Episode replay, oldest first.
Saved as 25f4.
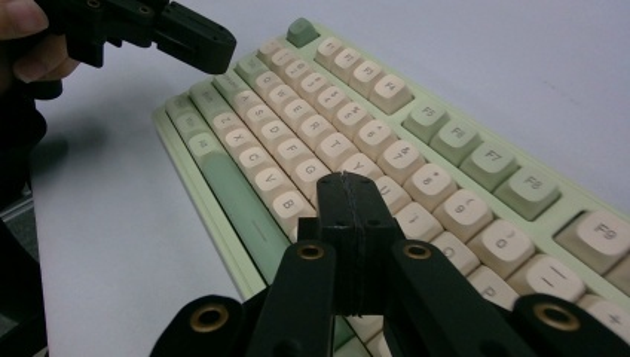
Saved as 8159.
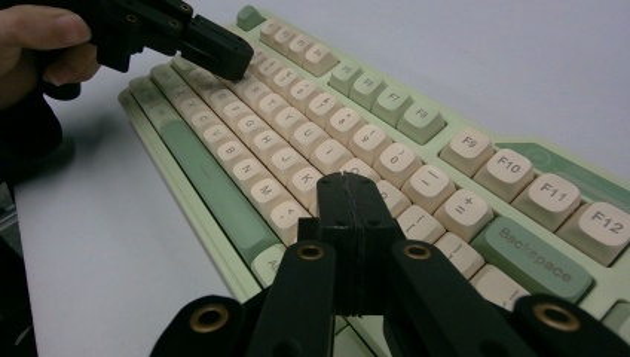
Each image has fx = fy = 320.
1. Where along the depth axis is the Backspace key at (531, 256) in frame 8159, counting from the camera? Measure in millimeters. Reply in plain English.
Around 115 mm.
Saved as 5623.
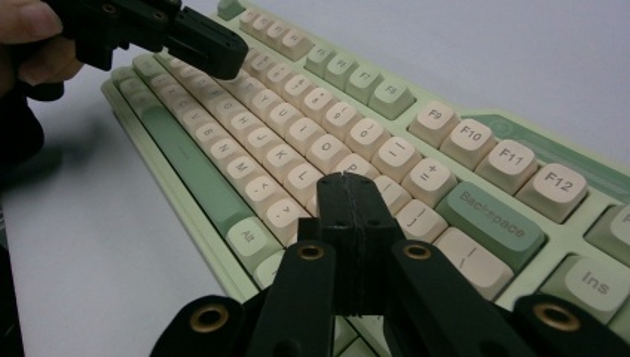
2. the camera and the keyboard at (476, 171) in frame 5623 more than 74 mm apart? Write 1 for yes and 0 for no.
1
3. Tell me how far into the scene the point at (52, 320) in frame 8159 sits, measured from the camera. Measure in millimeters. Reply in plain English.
The depth is 168 mm.
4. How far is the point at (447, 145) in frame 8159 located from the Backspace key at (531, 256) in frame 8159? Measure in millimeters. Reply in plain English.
Estimated: 58 mm.
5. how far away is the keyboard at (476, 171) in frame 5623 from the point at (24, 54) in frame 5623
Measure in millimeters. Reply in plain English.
About 244 mm.
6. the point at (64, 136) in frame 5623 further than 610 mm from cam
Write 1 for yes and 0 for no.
0
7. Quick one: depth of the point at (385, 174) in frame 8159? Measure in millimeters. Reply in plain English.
Somewhere near 153 mm.
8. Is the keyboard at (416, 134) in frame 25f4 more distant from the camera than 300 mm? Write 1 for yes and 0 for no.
0
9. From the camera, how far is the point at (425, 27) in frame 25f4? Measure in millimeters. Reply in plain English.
The point at (425, 27) in frame 25f4 sits about 274 mm away.
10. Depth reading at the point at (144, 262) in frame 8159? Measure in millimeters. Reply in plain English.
Its depth is about 180 mm.
